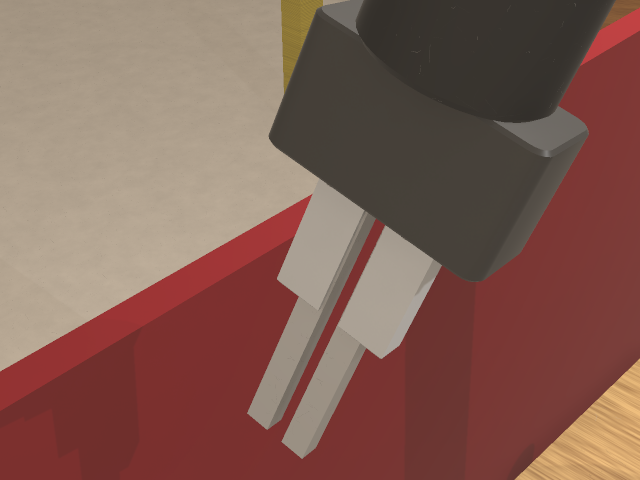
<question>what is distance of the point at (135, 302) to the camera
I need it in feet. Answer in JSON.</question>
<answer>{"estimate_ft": 1.5}</answer>
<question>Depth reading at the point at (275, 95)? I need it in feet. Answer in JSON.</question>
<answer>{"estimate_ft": 10.4}</answer>
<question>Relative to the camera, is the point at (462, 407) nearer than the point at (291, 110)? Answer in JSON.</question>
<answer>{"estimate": false}</answer>
